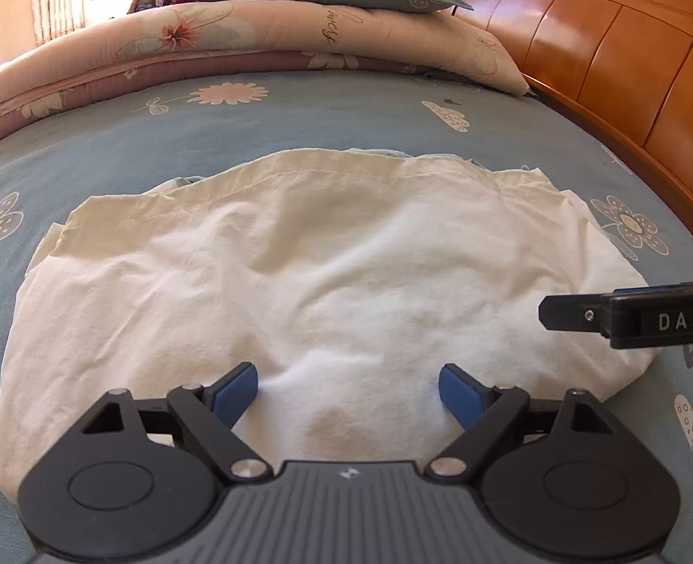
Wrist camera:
- spatial distance the spot at pixel (340, 252) to the spot at pixel (493, 26) (mm): 1314
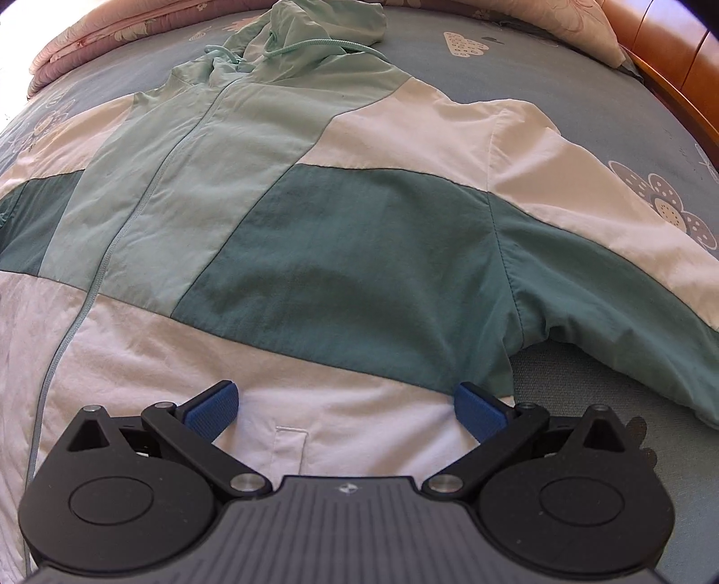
- spatial distance the spot at pixel (212, 459) to the spot at pixel (353, 374) (mm): 84
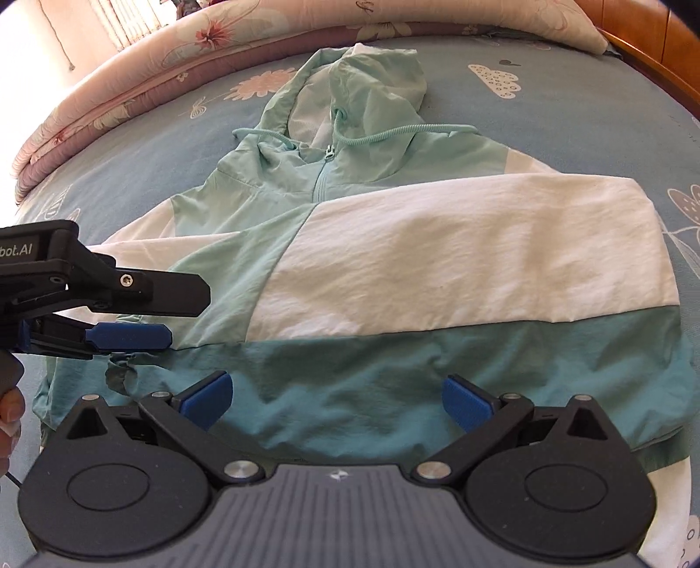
- spatial distance the spot at pixel (223, 365) to the spot at pixel (308, 295) (mm): 65
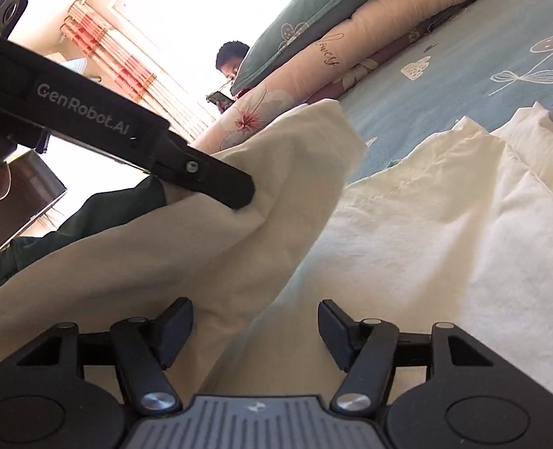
- spatial distance the spot at pixel (107, 1) to the spot at pixel (153, 56) (mm): 759
